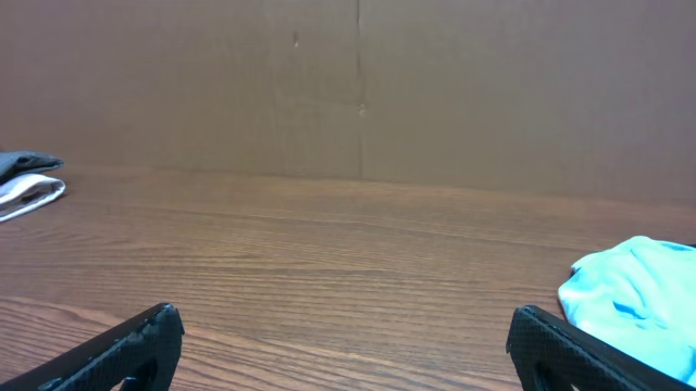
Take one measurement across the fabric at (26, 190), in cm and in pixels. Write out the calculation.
True size ≈ 5.7 cm
Edges: (21, 175), (34, 209)
Apparent size = √((34 - 21)² + (209 - 175)²) = 36 px
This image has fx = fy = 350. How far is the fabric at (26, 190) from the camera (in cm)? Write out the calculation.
Distance = focal length × true size / apparent size = 350 × 5.7 / 36 = 55.4 cm
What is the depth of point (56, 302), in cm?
36.8
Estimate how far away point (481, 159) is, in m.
0.569
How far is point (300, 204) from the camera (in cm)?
56.3
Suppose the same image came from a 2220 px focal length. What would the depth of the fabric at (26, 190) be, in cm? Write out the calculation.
Distance = focal length × true size / apparent size = 2220 × 5.7 / 36 = 351.5 cm
